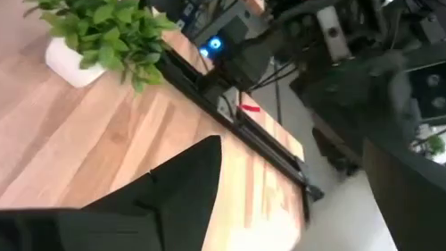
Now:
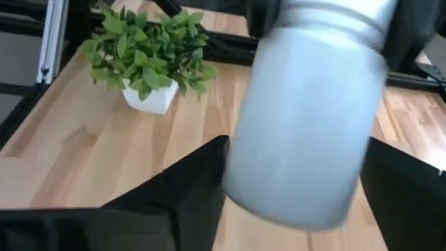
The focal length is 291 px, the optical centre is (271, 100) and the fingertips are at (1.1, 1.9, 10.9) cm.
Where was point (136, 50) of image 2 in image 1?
[114, 26]
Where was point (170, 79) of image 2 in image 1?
[122, 67]
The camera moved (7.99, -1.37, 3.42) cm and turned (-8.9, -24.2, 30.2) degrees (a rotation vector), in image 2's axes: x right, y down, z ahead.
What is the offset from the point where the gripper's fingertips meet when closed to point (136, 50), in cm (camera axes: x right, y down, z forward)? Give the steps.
In image 1: (114, 26)
Lens distortion: small
With the camera's turn undone = (114, 26) rotated by (8.9, 24.2, -30.2) degrees = (219, 42)
Disparity in x = 219 - 136 = 83 px
Pixels from centre = 219 - 271 = -52 px
Depth = (focal length × move right - pixels from centre × move ahead) / disparity = (291 × 7.99 - (-52) × 3.42) / 83 = (2325.09 - (-177.84)) / 83 = 2502.93 / 83 = 30.2 cm
Right of the camera = (x - centre x) × depth / focal length = (136 - 271) × 30.2 / 291 = -14.0 cm
Down from the camera = (y - centre y) × depth / focal length = (50 - 100) × 30.2 / 291 = -5.2 cm
From the fingertips = (right, down, depth) - fingertips = (-14.0, -5.2, 30.2) - (1.1, 1.9, 10.9) = (-15.1, -7.1, 19.3) cm
Would closing now pinch that exact spot? no
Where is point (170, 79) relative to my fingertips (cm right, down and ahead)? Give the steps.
In image 1: (122, 67)
Lens distortion: small
With the camera's turn undone = (122, 67) rotated by (8.9, 24.2, -30.2) degrees = (243, 70)
Disparity in x = 243 - 170 = 73 px
Pixels from centre = 243 - 271 = -28 px
Depth = (focal length × move right - pixels from centre × move ahead) / disparity = (291 × 7.99 - (-28) × 3.42) / 73 = (2325.09 - (-95.76)) / 73 = 2420.85 / 73 = 33.2 cm
Right of the camera = (x - centre x) × depth / focal length = (170 - 271) × 33.2 / 291 = -11.5 cm
Down from the camera = (y - centre y) × depth / focal length = (79 - 100) × 33.2 / 291 = -2.4 cm
From the fingertips = (right, down, depth) - fingertips = (-11.5, -2.4, 33.2) - (1.1, 1.9, 10.9) = (-12.6, -4.3, 22.3) cm
Would closing now pinch that exact spot? no
